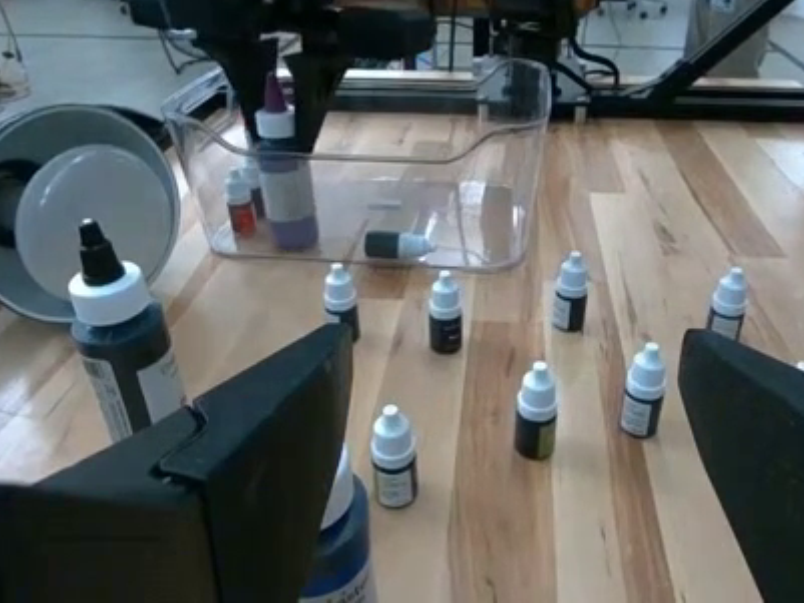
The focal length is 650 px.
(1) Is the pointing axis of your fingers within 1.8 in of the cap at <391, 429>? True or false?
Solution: false
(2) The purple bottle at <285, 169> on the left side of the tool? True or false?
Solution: true
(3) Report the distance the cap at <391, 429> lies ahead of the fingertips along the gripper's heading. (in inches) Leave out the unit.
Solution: 5.0
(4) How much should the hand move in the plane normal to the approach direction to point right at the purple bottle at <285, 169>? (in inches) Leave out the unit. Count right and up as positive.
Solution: (-5.2, -1.7)
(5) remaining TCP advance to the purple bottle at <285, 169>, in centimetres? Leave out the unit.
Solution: 32.3
